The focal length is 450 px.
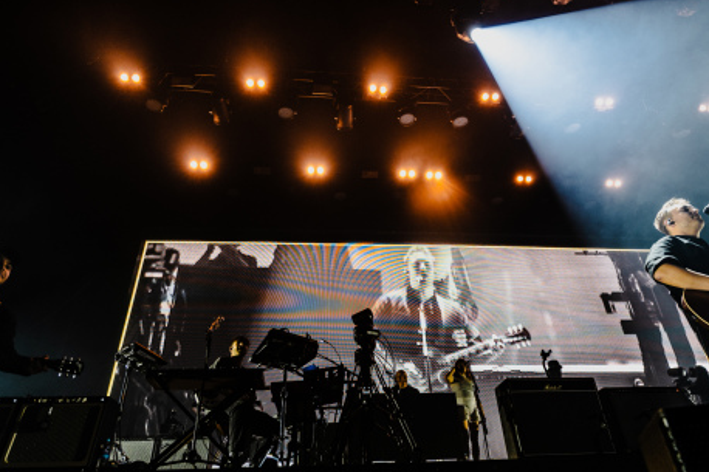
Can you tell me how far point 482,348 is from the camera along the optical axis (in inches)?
259

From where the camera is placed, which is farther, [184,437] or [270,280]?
[270,280]

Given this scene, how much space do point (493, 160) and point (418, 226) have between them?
5.74 ft

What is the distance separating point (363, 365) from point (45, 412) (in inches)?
99.8

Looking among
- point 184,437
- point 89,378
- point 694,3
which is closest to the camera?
point 184,437

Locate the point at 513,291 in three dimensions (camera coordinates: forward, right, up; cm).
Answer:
(722, 256, -91)

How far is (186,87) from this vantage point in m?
6.16

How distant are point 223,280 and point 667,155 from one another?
297 inches

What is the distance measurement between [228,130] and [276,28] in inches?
69.6

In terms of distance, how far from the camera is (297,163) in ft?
24.1

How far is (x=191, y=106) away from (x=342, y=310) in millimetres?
3684

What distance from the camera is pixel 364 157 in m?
7.23

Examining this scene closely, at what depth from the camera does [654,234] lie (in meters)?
8.52

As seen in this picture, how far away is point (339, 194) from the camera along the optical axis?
308 inches

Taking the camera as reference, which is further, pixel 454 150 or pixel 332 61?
pixel 454 150

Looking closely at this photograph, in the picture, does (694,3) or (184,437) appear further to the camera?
(694,3)

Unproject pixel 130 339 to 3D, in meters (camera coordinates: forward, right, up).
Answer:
(6.55, -3.26, -1.52)

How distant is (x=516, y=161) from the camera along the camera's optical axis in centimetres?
741

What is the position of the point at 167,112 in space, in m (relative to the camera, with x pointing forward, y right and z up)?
(6.45, -2.65, 1.74)

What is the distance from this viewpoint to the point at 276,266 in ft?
24.3

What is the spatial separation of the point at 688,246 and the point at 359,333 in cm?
256

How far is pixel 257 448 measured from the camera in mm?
4729

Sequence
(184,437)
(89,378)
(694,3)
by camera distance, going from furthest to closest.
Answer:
(89,378)
(694,3)
(184,437)
